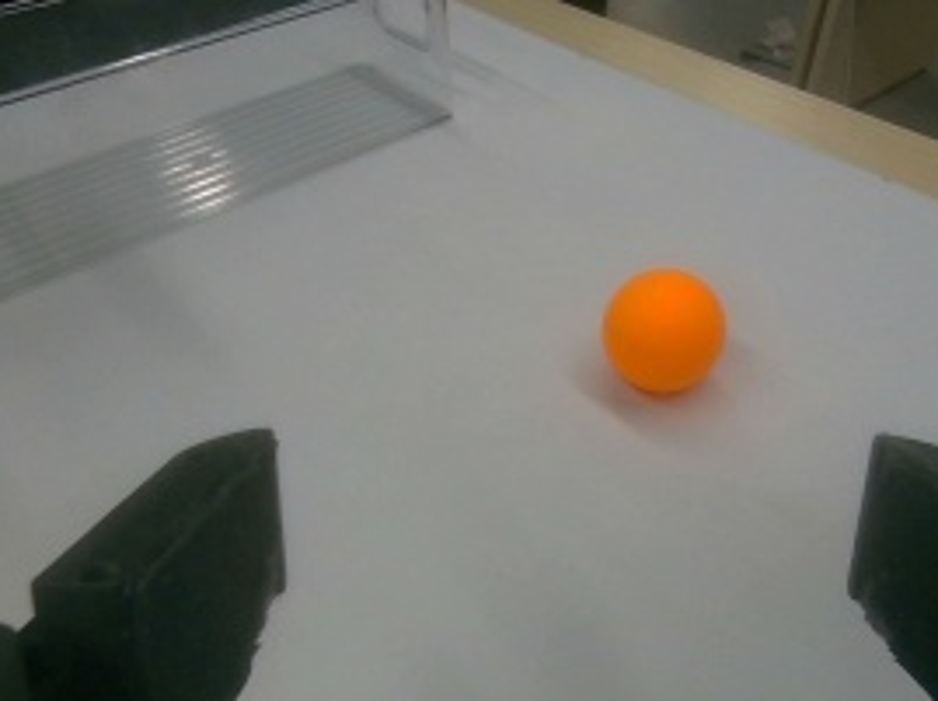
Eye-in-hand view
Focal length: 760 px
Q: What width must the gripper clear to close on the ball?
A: Approximately 4.0 cm.
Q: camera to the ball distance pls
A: Approximately 24.0 cm.
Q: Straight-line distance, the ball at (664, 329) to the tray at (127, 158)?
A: Approximately 26.3 cm.
